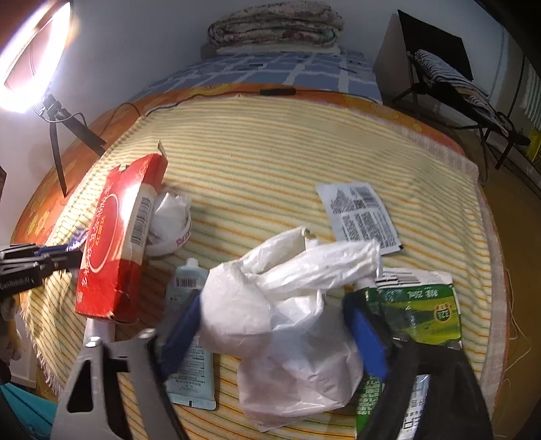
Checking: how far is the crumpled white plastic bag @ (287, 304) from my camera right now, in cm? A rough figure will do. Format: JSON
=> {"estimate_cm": 9}
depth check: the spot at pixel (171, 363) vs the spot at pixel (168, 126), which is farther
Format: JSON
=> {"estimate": "spot at pixel (168, 126)"}
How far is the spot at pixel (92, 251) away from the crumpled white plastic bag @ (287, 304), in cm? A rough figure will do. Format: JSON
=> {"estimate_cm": 15}
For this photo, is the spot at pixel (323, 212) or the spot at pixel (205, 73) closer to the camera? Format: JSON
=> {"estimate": "spot at pixel (323, 212)"}
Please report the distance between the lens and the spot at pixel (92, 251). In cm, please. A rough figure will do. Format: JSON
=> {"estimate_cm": 12}
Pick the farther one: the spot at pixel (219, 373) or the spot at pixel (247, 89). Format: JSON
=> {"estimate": "spot at pixel (247, 89)"}
